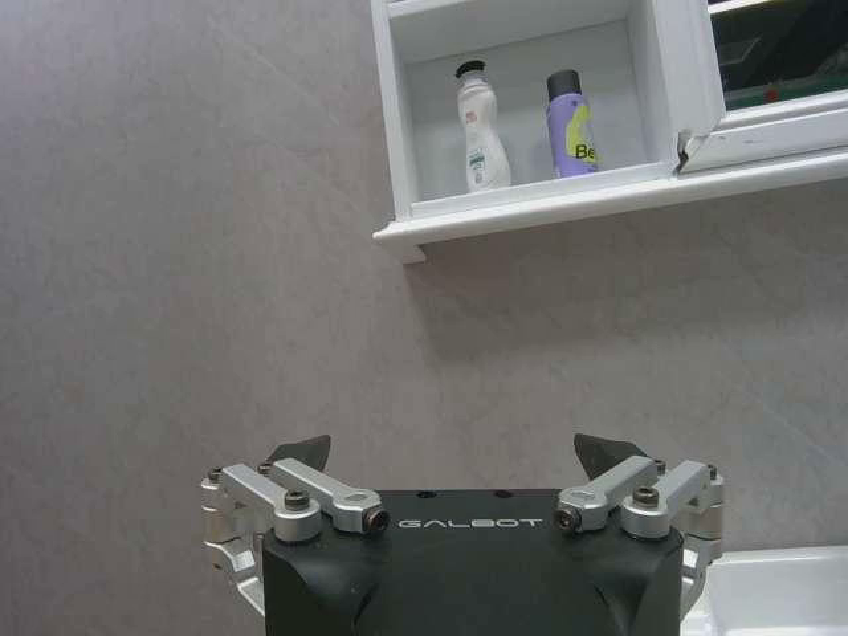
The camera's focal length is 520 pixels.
How far should the jaws open to grab the purple bottle at x=570, y=118? A rough figure will do.
=> 4 centimetres.
Compute the real length of the purple bottle at x=570, y=118. A rough figure will do.
=> 11 centimetres.
What's the as-the-crow-flies distance from the white bottle at x=486, y=166 to the purple bottle at x=570, y=118? A rough figure will do.
=> 10 centimetres.
